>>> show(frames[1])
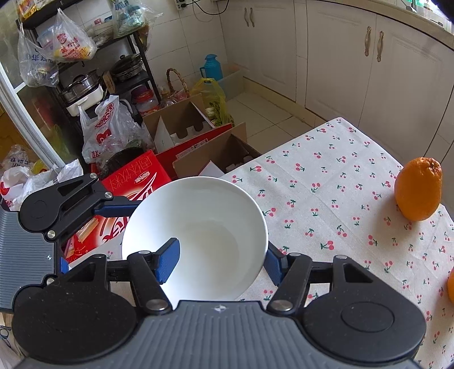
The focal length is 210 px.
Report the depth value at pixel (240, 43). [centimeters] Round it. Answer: 127
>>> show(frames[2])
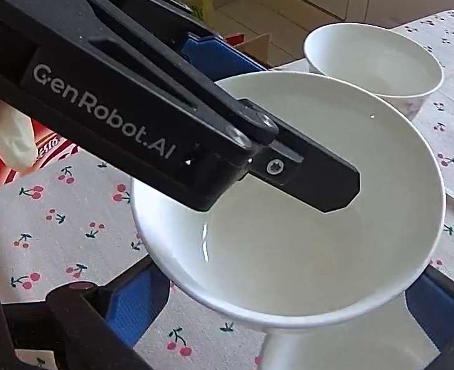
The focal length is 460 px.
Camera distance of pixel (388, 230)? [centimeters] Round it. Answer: 15
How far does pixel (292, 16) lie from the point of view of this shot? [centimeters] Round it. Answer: 164
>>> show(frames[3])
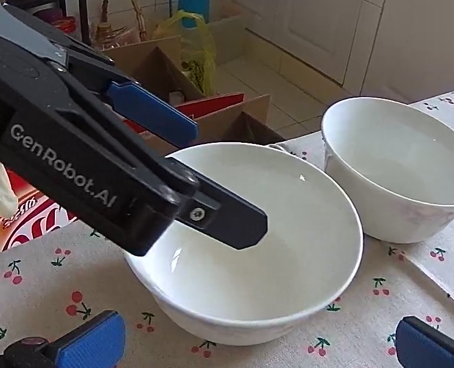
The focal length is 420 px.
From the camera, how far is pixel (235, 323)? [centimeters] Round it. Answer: 15
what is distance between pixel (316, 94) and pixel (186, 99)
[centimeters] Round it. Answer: 70
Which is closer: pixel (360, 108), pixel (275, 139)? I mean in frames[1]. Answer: pixel (360, 108)
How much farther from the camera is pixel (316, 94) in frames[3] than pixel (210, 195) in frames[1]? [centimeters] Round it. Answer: 134
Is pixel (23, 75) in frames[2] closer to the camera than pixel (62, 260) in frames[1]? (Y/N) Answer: Y.
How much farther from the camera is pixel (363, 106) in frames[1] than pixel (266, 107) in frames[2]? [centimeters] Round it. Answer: 59
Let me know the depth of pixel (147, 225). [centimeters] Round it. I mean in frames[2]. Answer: 13
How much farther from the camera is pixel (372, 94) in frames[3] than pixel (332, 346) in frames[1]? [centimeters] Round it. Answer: 125
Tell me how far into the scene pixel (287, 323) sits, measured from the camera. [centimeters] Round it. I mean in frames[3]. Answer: 15
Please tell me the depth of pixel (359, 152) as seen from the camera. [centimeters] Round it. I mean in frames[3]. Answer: 28
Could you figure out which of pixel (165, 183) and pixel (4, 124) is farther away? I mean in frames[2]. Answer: pixel (4, 124)
